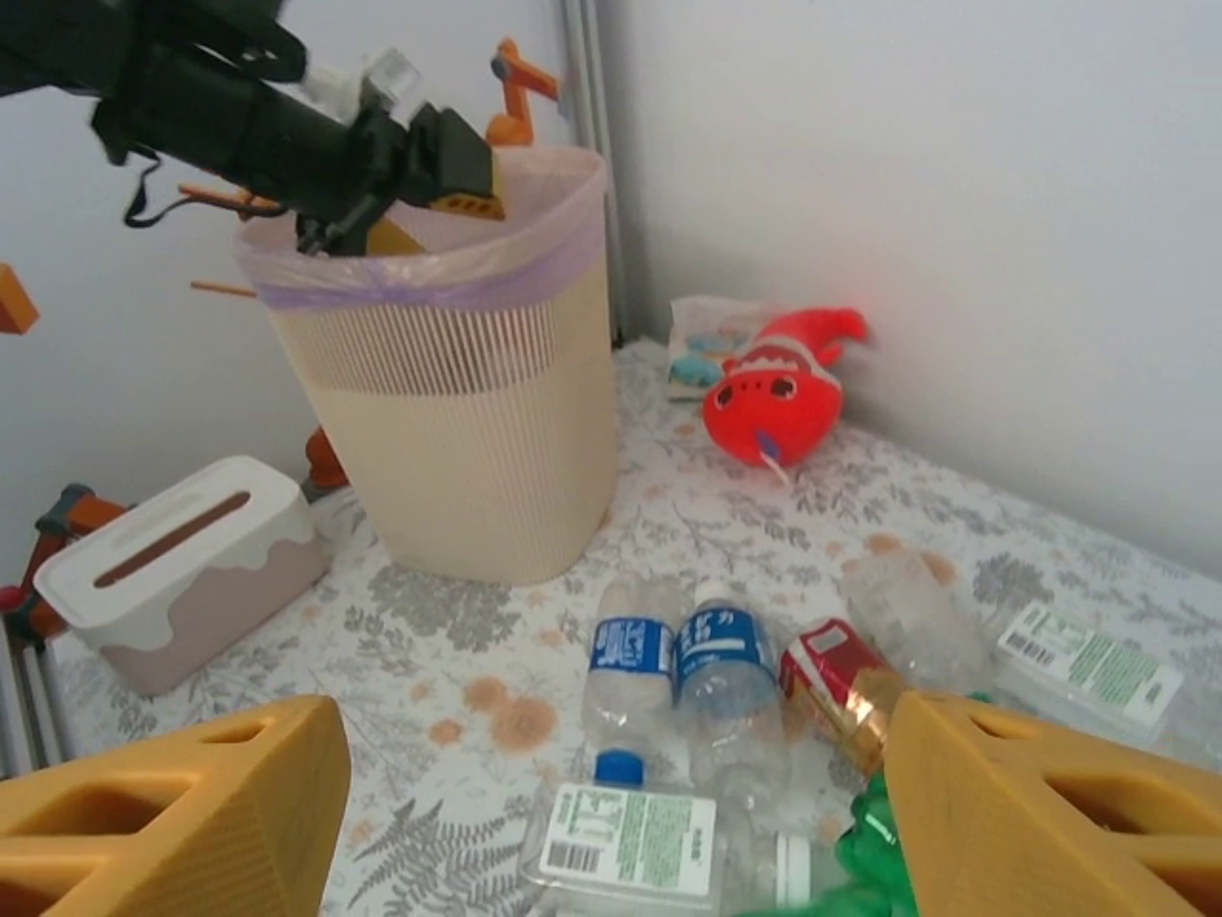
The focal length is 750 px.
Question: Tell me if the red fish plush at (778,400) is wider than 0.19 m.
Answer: No.

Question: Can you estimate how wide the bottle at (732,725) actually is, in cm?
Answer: 6.2 cm.

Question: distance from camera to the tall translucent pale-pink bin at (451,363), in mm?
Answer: 499 mm.

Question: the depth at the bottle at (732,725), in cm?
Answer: 44.5 cm.

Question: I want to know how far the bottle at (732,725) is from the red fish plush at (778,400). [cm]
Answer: 32.4 cm.

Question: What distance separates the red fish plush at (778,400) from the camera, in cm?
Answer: 67.9 cm.

